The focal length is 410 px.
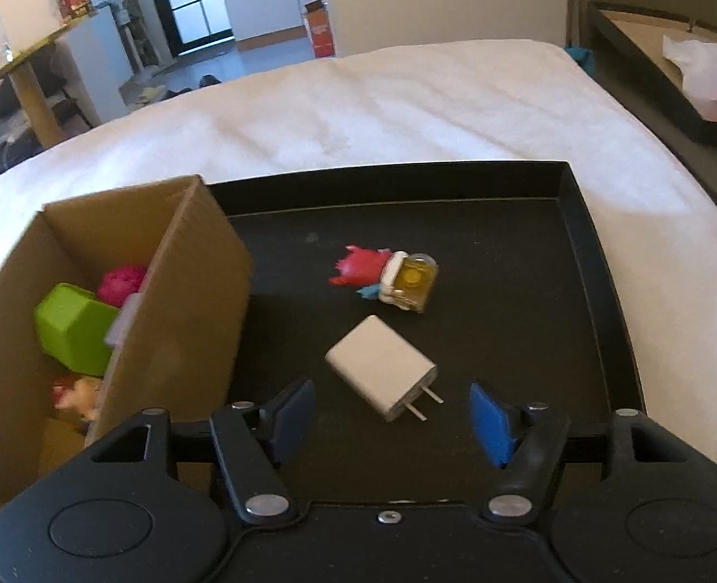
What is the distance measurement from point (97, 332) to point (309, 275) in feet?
0.454

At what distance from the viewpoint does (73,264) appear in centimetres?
24.8

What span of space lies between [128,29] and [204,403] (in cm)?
320.4

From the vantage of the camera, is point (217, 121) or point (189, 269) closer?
point (189, 269)

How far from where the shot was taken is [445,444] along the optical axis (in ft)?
0.596

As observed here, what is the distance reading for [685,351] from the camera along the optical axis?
0.175 metres

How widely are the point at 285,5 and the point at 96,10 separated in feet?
5.575

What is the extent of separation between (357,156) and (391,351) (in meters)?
0.221

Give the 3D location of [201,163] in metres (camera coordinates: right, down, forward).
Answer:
(-0.172, -0.138, 0.411)

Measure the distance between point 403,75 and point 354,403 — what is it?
1.396 ft

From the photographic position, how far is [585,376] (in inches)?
7.35

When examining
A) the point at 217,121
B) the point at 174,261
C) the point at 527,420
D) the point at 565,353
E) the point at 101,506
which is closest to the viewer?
the point at 101,506

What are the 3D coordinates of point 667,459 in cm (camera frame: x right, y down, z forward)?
(6.2, 3.5, 6.1)

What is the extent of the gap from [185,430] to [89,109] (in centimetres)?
185.5

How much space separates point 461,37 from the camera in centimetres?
125.9

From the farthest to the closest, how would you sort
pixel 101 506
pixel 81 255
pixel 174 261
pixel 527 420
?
pixel 81 255 > pixel 174 261 > pixel 527 420 > pixel 101 506

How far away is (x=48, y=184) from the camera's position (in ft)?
1.683

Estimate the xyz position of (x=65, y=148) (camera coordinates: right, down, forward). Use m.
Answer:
(-0.570, -0.269, 0.610)

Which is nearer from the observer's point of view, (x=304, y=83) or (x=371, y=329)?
(x=371, y=329)

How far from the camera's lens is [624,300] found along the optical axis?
0.206m

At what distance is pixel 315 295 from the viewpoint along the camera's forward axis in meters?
0.251

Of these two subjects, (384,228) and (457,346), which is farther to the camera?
(384,228)

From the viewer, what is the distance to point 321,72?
1.709ft
